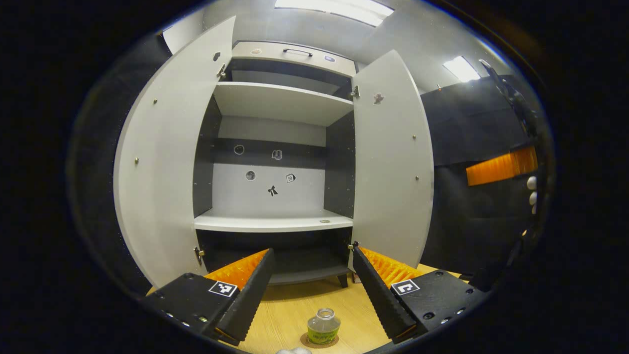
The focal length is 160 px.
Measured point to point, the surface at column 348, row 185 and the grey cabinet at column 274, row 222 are 276 mm apart.
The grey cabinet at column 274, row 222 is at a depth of 431 mm.
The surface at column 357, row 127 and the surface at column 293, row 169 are 332 mm apart.
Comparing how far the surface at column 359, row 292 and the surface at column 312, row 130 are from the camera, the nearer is the surface at column 359, row 292.
